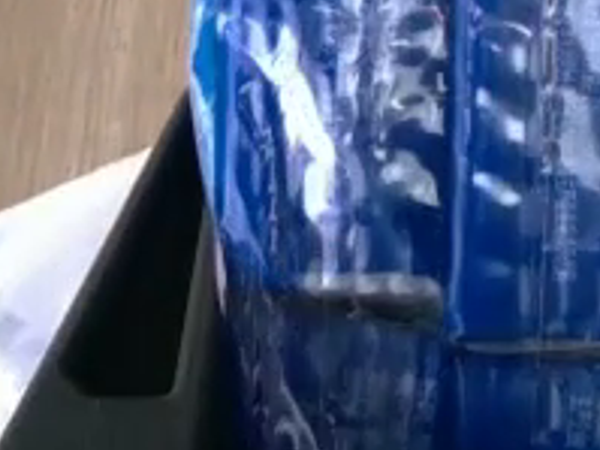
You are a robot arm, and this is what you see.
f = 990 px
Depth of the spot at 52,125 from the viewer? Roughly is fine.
It's 36 centimeters away.

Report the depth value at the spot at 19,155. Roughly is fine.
Approximately 35 centimeters.

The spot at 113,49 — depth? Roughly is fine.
Roughly 37 centimeters from the viewpoint.

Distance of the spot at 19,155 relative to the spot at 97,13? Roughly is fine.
Around 7 centimeters, point to point.

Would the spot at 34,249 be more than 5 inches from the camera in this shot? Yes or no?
Yes

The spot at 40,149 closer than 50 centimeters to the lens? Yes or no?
Yes

